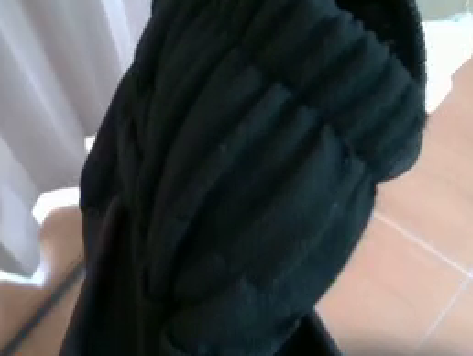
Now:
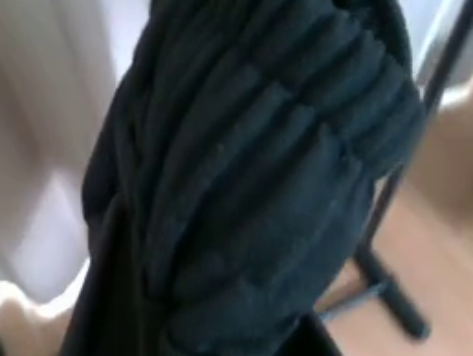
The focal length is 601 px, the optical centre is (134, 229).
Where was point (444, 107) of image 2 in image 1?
hidden
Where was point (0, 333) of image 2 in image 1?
out of view
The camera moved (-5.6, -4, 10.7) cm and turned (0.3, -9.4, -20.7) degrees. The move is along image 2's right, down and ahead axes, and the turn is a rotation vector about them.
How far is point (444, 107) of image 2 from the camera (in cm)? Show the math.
Match in image 1: hidden, so can't triangulate
Depth by eye ≈ 138.8 cm
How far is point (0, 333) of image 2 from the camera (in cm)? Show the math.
Match in image 1: out of view, so can't triangulate
Depth by eye ≈ 129.4 cm
